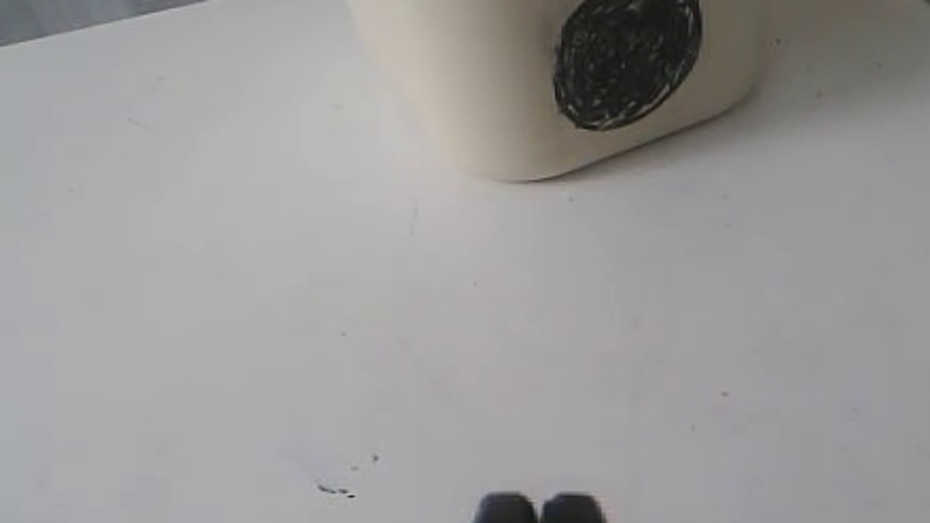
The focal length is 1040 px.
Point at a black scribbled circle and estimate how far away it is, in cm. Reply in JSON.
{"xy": [628, 47], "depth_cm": 42.0}
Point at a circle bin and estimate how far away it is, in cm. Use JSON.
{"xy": [562, 11], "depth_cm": 39.8}
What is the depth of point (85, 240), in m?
0.478
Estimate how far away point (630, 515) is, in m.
0.302
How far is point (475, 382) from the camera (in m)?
0.359
